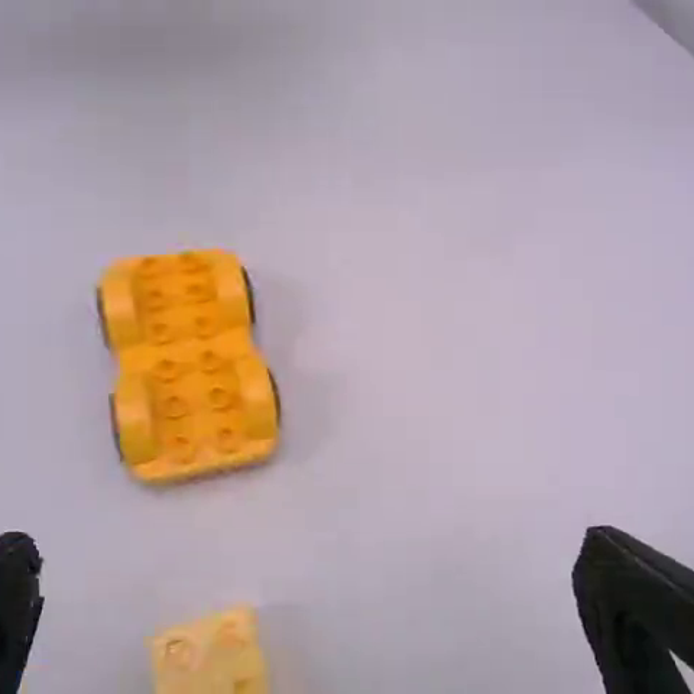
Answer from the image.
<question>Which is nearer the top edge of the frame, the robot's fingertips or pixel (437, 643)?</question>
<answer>the robot's fingertips</answer>
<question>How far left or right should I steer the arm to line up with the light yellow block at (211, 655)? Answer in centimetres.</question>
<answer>2.9 left</answer>
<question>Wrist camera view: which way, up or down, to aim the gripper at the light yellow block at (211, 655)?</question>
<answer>down</answer>
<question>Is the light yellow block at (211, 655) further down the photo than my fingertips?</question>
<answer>yes</answer>
